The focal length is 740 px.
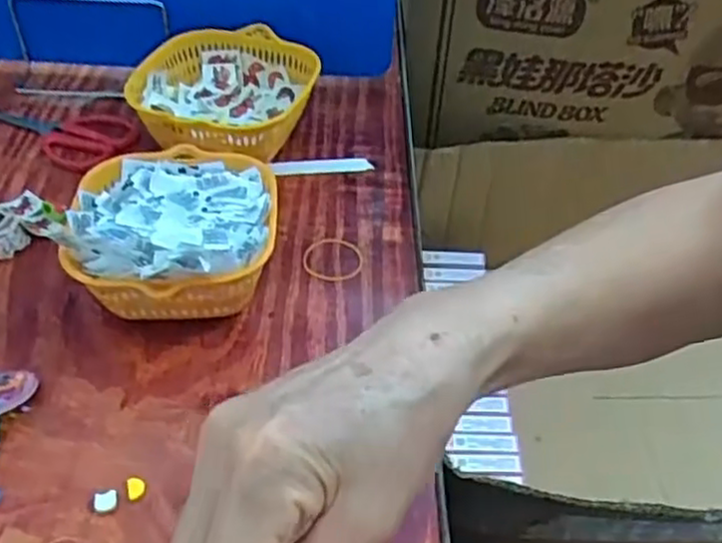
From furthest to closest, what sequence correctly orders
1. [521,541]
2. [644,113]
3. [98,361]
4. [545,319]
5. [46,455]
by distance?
[644,113] → [521,541] → [98,361] → [46,455] → [545,319]

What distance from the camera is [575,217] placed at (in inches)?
36.26

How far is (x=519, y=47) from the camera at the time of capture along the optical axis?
794mm

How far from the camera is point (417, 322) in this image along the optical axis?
0.27 metres

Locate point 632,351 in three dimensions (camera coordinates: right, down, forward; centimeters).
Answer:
(12.3, 3.6, 33.3)

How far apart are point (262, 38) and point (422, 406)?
50.9 centimetres

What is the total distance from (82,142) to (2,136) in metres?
0.08

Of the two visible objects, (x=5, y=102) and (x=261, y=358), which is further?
(x=5, y=102)

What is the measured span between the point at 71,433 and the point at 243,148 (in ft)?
0.86

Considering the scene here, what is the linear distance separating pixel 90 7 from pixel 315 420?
24.11 inches

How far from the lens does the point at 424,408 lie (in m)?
0.24

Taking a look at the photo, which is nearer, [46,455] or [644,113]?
[46,455]

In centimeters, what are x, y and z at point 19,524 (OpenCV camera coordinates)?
(-18.6, 13.8, 40.1)

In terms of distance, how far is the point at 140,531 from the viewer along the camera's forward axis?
40.3cm

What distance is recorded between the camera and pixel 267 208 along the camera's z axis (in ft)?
1.65

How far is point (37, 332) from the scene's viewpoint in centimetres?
49.5

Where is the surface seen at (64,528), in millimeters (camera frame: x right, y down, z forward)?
(-162, 140, 400)

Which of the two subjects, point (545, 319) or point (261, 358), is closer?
point (545, 319)

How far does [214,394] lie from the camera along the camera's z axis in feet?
1.55

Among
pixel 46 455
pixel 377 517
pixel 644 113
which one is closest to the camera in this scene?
pixel 377 517

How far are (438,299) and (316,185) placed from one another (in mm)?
356

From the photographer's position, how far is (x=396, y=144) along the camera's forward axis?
67.2 centimetres

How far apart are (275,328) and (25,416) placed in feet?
0.54
